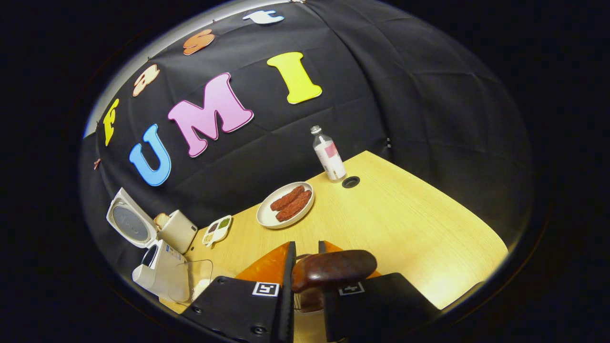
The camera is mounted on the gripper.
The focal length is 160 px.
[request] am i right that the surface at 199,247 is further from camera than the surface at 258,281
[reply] yes
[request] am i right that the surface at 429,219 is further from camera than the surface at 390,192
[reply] no
